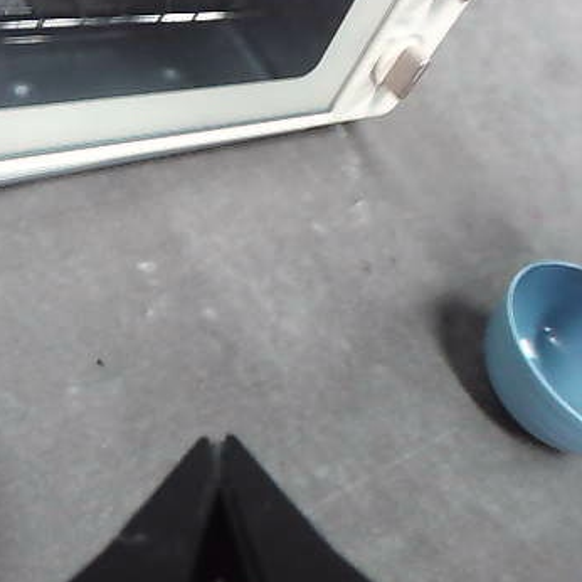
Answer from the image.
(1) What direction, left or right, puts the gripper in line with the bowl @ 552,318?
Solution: Right, as far as I can tell.
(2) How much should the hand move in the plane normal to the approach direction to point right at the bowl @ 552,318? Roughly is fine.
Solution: Shift 8 in to the right and 5 in down.
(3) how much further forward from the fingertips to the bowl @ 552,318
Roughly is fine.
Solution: 13 in in the pointing direction.
